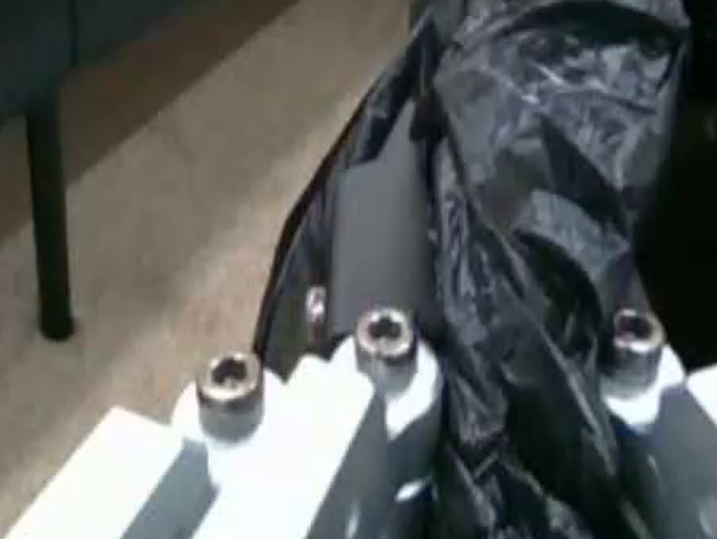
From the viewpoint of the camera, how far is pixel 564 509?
0.090 metres

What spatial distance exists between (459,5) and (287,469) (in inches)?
2.39

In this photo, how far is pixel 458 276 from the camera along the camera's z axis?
9.7 cm

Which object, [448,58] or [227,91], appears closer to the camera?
[448,58]

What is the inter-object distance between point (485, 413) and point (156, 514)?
0.037 metres

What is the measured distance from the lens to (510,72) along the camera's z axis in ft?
0.338

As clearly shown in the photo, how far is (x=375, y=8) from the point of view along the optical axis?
1144 mm

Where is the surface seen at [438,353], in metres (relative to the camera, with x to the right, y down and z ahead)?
(0.010, 0.008, 0.098)

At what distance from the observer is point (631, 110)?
10.0 centimetres

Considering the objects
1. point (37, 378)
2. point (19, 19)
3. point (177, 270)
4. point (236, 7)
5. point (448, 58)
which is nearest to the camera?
point (448, 58)

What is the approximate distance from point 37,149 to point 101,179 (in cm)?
22.3

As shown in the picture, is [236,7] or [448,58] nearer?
[448,58]

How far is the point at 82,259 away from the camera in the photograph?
726mm

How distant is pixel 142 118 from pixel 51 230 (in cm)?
28.1

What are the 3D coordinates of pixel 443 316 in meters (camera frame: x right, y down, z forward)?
(0.011, 0.004, 0.097)

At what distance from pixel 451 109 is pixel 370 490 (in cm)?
3.9

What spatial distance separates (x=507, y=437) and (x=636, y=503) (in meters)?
0.018

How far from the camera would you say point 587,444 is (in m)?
0.088

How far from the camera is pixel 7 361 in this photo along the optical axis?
0.640 meters

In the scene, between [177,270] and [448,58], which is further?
[177,270]

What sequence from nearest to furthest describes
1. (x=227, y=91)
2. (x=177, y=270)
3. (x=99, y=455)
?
(x=99, y=455) → (x=177, y=270) → (x=227, y=91)

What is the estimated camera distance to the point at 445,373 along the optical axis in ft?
0.315

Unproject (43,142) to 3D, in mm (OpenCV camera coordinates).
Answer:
(-232, -71, 579)
